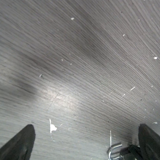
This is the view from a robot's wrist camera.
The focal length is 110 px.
Q1. What's the lateral misalignment of the black padlock at (126, 158) relative to the jaws? Reply in plain English.
A1. About 7.7 centimetres right, I think.

Q2. On the wrist camera, does the arm need to shift up or down to be pointed dead at the black padlock at (126, 158)? Reply in plain English.
A2. Nudge it down.

Q3. tcp to the black padlock at (126, 158) along the approach axis, how far
Reply in plain English.
A3. Estimated 4.6 centimetres.

